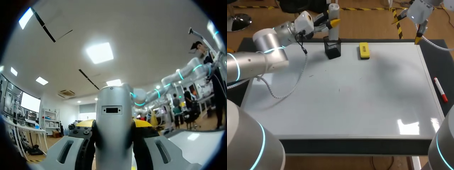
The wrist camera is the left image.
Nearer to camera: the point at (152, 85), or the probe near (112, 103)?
probe near (112, 103)
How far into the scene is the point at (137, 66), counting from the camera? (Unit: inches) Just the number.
100.7
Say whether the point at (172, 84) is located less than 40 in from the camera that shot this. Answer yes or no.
Yes.
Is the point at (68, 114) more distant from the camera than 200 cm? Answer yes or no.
Yes.
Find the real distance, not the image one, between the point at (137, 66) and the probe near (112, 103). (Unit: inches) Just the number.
107.3
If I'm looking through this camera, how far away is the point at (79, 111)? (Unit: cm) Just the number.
529.0
